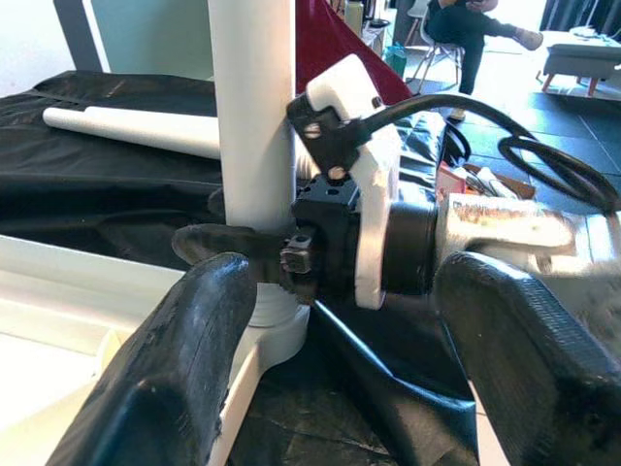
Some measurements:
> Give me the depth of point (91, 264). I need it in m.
0.256 metres
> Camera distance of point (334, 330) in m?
0.250 metres
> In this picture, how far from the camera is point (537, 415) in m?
0.063 metres
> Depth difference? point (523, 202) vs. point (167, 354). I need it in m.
0.119 metres
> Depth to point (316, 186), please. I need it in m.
0.197 metres
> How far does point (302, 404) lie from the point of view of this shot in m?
0.218 metres
